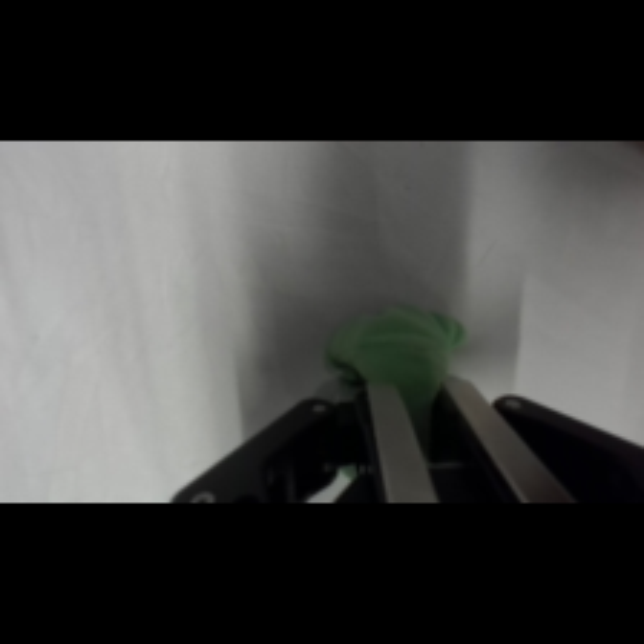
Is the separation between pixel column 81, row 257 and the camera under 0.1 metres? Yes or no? no
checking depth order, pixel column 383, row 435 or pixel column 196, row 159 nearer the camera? pixel column 383, row 435
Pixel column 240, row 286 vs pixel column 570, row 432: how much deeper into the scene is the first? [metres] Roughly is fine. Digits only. 0.07
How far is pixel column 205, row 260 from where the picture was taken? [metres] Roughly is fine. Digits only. 0.16
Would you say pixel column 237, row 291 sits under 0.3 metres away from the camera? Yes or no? yes
